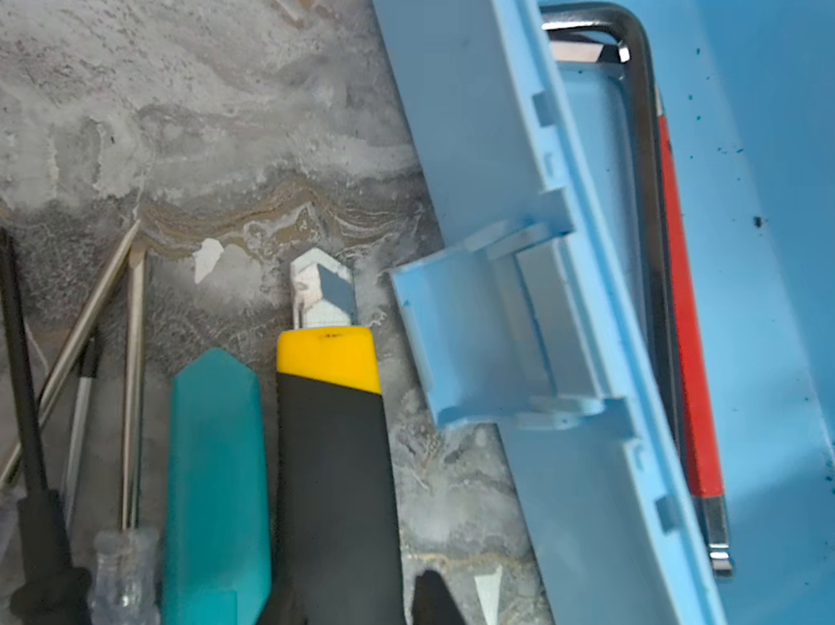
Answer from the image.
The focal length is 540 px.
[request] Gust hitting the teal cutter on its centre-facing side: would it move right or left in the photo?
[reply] left
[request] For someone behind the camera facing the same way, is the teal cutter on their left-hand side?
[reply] yes
